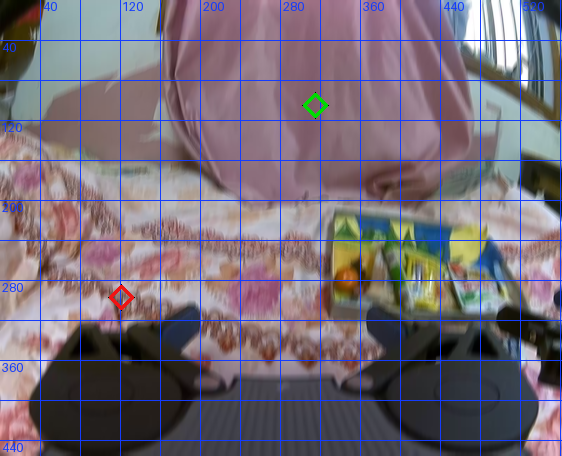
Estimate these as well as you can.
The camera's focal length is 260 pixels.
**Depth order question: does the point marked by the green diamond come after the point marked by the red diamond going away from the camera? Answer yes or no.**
yes

